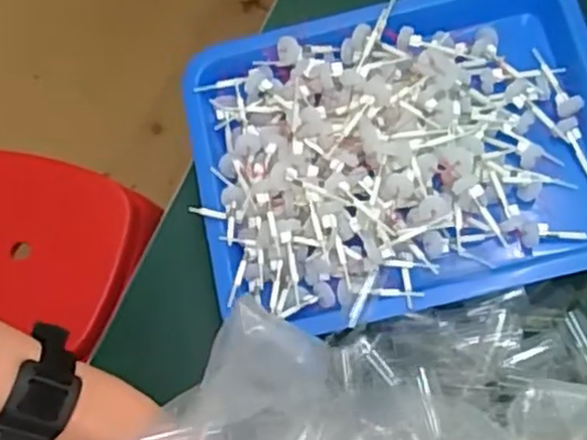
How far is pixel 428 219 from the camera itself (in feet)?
1.757

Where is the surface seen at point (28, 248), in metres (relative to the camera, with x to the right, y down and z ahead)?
(-0.352, 0.040, 0.992)

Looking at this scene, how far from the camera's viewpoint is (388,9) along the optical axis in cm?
60.8

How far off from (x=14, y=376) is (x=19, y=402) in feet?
0.056

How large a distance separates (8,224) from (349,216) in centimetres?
61.1

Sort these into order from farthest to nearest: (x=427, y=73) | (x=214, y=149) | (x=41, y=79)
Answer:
(x=41, y=79) → (x=214, y=149) → (x=427, y=73)

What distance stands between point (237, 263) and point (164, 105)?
3.315ft

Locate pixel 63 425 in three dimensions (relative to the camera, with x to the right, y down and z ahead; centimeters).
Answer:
(-13.2, 11.9, 42.0)

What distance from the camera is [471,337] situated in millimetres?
533

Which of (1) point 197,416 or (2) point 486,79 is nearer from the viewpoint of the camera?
(1) point 197,416

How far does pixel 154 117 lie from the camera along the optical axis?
152.5 centimetres

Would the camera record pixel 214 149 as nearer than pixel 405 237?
No

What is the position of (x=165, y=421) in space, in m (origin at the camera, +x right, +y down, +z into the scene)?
(-0.073, 0.116, 0.416)

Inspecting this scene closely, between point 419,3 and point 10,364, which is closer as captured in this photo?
point 10,364

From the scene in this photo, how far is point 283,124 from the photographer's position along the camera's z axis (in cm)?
61.0

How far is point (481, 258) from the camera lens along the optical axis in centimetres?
55.4

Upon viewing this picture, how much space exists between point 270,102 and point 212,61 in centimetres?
6.0

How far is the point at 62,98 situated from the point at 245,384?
127.7 cm

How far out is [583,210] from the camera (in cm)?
56.1

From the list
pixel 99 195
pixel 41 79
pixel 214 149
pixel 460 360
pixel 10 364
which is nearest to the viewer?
pixel 10 364

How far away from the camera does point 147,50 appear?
1.573m

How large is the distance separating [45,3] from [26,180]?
0.821 metres

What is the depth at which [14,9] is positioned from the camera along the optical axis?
168.6cm
